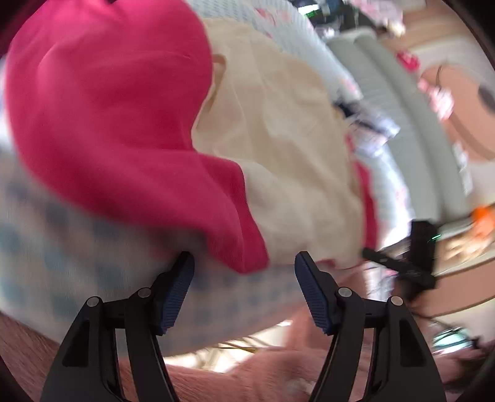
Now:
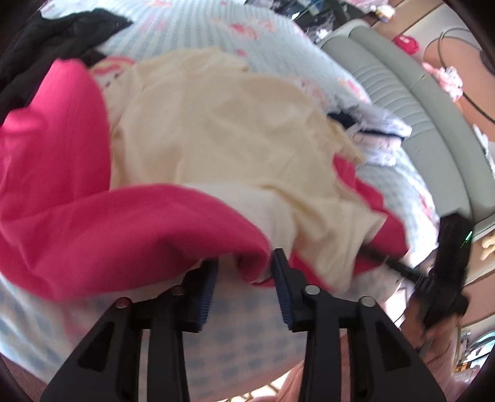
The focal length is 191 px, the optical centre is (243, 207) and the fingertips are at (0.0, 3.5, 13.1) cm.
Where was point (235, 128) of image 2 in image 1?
[281, 93]
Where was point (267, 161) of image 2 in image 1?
[299, 123]
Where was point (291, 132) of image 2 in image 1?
[318, 108]
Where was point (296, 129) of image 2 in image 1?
[321, 105]
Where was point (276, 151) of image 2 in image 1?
[305, 118]
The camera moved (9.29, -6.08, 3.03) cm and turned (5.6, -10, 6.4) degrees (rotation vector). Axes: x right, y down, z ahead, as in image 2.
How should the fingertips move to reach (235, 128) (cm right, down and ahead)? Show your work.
Same point in image 1: (281, 93)
Lens distortion: significant, but it mostly cancels in the depth
Without the rotation = (281, 93) rotated by (-5.6, 10, -6.4) degrees = (302, 107)
Parallax in x = 302 - 235 = 67 px
Pixels from centre = 302 - 243 = 59 px
Depth = (focal length * move right - pixels from centre * move ahead) / parallax = (191 * 9.29 - 59 * 3.03) / 67 = (1774.39 - 178.77) / 67 = 1595.62 / 67 = 23.8 cm
Right of the camera ≈ -1.0 cm
Down from the camera ≈ -10.4 cm
Offset = (right, down, depth) - fingertips = (-1.0, -10.4, 23.8) - (0.0, 3.5, 13.1) = (-1.0, -13.9, 10.7) cm
Between the fingers? no
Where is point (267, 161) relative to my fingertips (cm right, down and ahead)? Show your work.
Same point in image 1: (299, 123)
Lens distortion: too large to triangulate
Depth ≈ 23.7 cm
Right of the camera ≈ 3.1 cm
Down from the camera ≈ -5.8 cm
Offset = (right, down, depth) - fingertips = (3.1, -5.8, 23.7) - (0.0, 3.5, 13.1) = (3.1, -9.3, 10.6) cm
Between the fingers? no
